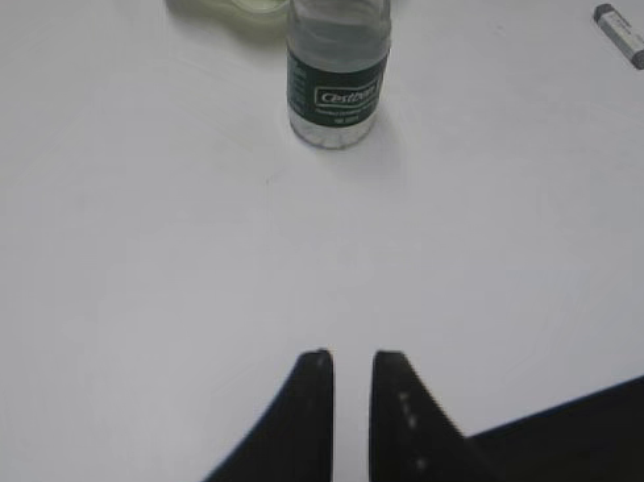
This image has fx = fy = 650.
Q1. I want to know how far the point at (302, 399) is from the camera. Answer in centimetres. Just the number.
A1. 9.7

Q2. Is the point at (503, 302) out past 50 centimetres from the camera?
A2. No.

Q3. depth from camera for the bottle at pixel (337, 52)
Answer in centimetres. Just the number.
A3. 36.1

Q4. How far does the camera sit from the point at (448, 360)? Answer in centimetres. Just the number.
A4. 37.1

